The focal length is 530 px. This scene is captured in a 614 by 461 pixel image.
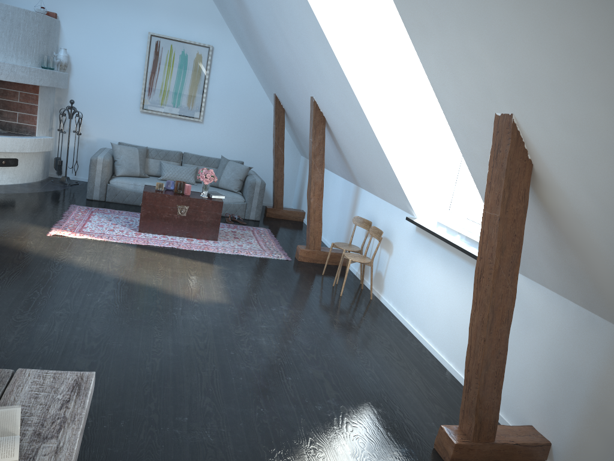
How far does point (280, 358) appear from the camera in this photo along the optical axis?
3754mm

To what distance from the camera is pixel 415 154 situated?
468cm

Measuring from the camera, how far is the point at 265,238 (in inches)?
274

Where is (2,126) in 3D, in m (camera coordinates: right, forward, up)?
(-4.24, 7.41, 1.44)

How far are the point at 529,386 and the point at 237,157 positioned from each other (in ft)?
21.4

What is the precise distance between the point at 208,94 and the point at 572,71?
23.7ft

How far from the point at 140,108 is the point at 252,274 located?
420 cm

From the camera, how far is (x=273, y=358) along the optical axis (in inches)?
147

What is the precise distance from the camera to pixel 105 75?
807 cm

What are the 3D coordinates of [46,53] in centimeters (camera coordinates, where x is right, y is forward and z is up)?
(-365, 744, 247)

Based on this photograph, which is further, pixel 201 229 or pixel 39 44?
pixel 39 44

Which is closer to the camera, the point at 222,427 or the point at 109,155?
the point at 222,427

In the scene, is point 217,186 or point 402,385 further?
point 217,186

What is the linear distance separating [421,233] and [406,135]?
874 mm

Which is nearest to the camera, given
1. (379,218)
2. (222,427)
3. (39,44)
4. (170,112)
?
(222,427)

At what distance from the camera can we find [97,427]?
2656 mm

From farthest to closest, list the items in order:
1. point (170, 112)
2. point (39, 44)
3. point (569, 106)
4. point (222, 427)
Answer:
point (170, 112) > point (39, 44) > point (222, 427) > point (569, 106)

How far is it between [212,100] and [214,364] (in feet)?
19.4

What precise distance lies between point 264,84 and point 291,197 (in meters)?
2.01

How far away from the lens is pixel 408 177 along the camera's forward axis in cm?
472

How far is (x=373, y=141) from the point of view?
15.4 feet

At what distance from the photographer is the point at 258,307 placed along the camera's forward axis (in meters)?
4.61

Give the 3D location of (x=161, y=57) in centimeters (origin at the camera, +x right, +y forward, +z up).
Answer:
(-223, 816, 265)
